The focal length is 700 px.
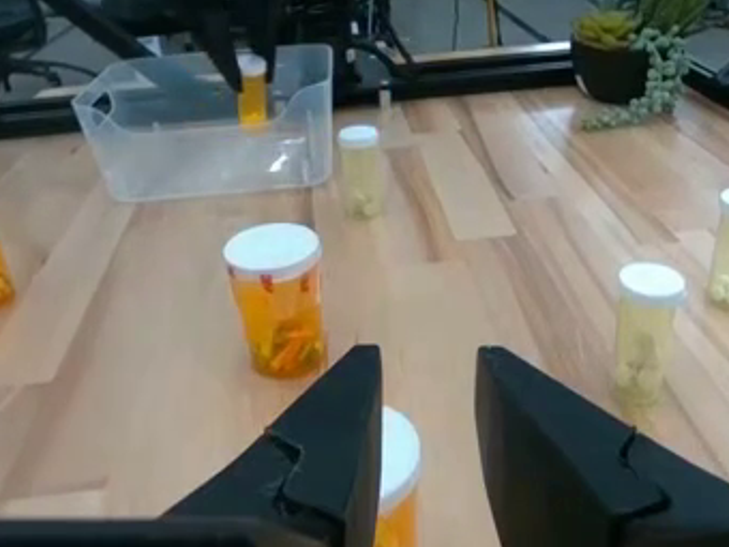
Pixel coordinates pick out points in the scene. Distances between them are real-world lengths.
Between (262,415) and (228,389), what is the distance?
0.03m

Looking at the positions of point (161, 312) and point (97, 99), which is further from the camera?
point (97, 99)

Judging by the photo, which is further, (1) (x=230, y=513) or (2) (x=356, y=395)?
(2) (x=356, y=395)

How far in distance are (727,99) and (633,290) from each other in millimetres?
449

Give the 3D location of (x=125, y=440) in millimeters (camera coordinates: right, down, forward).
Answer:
(-109, 76, 321)

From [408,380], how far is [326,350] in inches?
1.89

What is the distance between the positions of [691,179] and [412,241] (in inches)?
8.80

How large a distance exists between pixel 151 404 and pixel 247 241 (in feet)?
0.30

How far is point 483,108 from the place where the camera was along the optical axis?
2.242ft

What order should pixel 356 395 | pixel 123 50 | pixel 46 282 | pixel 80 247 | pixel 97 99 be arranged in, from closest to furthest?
1. pixel 356 395
2. pixel 46 282
3. pixel 80 247
4. pixel 97 99
5. pixel 123 50

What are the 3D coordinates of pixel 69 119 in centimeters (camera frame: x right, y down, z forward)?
(-29.8, -15.6, 70.1)

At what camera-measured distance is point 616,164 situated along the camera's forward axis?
1.789 feet

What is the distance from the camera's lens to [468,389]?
0.34 metres

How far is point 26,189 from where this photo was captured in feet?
1.93

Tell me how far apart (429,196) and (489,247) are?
0.291 feet

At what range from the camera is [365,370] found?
0.10m

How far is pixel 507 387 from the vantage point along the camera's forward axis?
9.1cm

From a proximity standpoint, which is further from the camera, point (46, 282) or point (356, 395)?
point (46, 282)

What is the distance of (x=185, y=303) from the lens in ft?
1.37

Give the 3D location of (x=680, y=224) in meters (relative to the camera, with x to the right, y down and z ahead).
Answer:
(0.210, -0.033, 0.457)

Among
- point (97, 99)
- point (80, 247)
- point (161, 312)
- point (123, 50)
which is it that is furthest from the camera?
point (123, 50)

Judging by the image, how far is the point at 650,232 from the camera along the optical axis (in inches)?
17.67

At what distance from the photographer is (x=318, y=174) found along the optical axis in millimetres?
551
